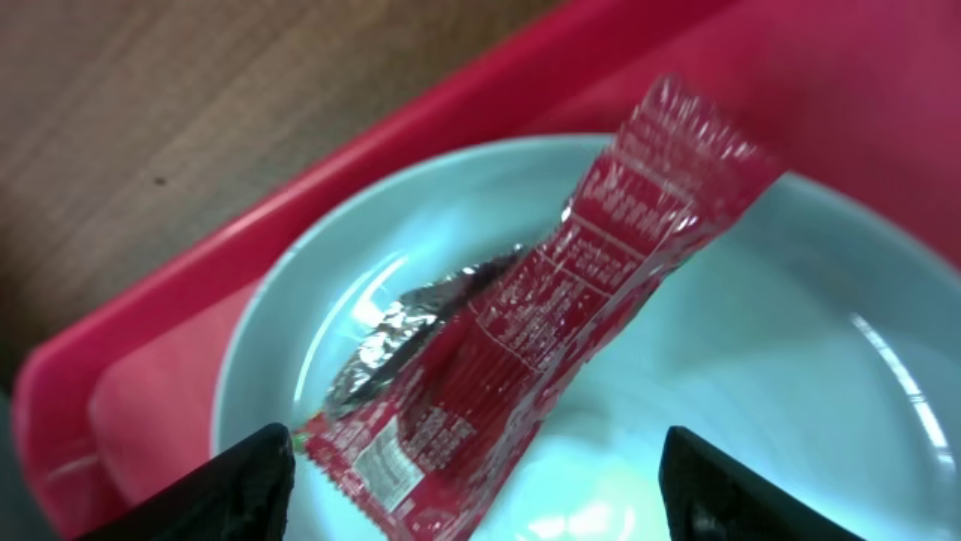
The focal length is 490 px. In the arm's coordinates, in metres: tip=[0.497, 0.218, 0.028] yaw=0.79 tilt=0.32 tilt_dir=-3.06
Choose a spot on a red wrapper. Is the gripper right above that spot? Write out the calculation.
Red wrapper: pixel (418, 456)
Spot straight below the gripper: (479, 438)
Offset right in the picture ≈ -0.016 m
Offset up in the picture ≈ -0.010 m
Picture right, in the arm's axes = (cos(yaw), sin(yaw)) = (cos(0.79), sin(0.79)) = (0.704, 0.710)
Picture up, in the arm's axes = (-sin(yaw), cos(yaw)) = (-0.710, 0.704)
Move = offset right * picture right + offset up * picture up = -0.016 * (0.704, 0.710) + (-0.010) * (-0.710, 0.704) = (-0.004, -0.018) m
Goal = tip + move = (0.497, 0.218) + (-0.004, -0.018) = (0.493, 0.200) m
Distance to move = sqrt((-0.004)^2 + (-0.018)^2) = 0.018 m
Lined up (within 0.02 m)? 0.018 < 0.02, so yes
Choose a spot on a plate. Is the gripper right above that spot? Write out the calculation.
Plate: pixel (786, 352)
Spot straight below the gripper: (479, 438)
Offset right in the picture ≈ 0.061 m
Offset up in the picture ≈ 0.015 m
Picture right, in the arm's axes = (cos(yaw), sin(yaw)) = (cos(0.79), sin(0.79)) = (0.704, 0.710)
Picture up, in the arm's axes = (-sin(yaw), cos(yaw)) = (-0.710, 0.704)
Move = offset right * picture right + offset up * picture up = 0.061 * (0.704, 0.710) + 0.015 * (-0.710, 0.704) = (0.032, 0.054) m
Goal = tip + move = (0.497, 0.218) + (0.032, 0.054) = (0.529, 0.272) m
Distance to move = sqrt(0.032^2 + 0.054^2) = 0.063 m
Lined up (within 0.02 m)? 0.063 >= 0.02, so no
